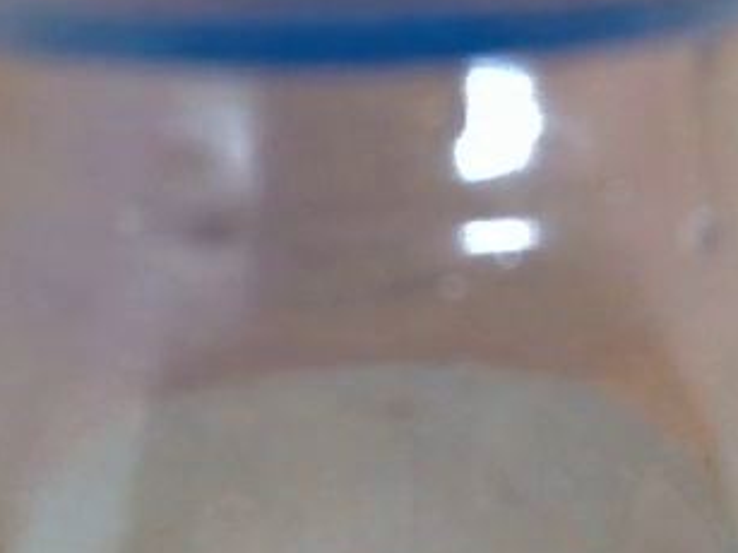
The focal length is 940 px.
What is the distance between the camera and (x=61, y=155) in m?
0.225

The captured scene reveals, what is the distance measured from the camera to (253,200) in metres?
0.228

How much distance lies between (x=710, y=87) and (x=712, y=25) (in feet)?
0.055

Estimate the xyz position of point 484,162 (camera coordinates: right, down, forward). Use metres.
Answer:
(0.029, -0.029, 0.237)

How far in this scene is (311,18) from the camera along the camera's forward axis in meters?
0.233

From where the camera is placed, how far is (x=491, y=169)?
237 mm

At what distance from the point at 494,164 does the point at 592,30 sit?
45mm

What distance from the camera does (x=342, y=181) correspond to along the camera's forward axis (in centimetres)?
23.1

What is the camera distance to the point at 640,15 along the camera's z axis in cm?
24.1

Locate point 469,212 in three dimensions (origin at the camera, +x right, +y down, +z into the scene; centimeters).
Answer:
(2.5, -1.6, 23.4)

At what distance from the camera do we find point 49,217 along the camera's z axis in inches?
8.68

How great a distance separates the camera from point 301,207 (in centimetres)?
22.9

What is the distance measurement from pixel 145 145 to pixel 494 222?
88 mm

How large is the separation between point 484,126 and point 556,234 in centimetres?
3.3

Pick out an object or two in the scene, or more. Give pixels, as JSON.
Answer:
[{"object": "clear blue-banded plastic bottle", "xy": [376, 409]}]
